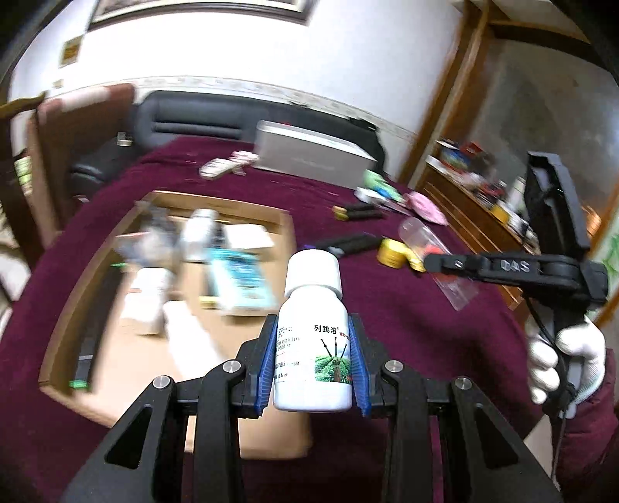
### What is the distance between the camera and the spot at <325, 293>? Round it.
That's 0.11 m.

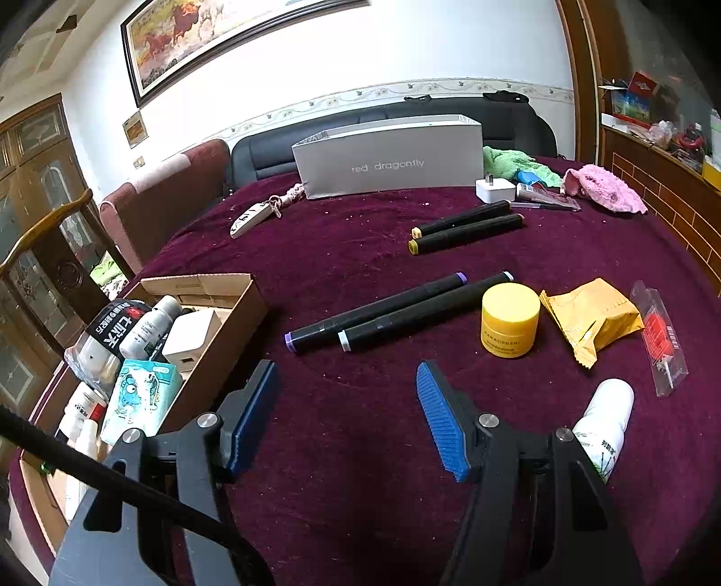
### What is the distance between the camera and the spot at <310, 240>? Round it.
That's 0.33 m.

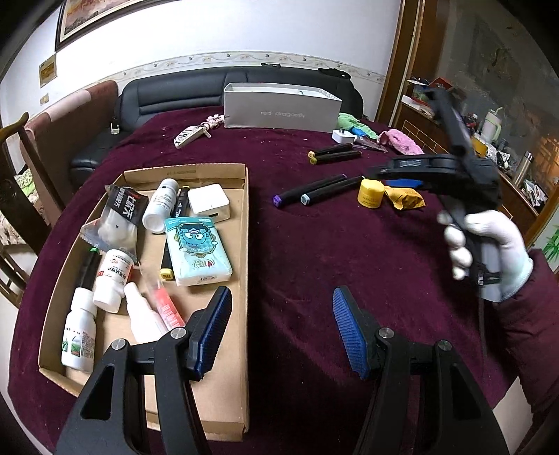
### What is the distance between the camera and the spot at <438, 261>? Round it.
That's 0.25 m.

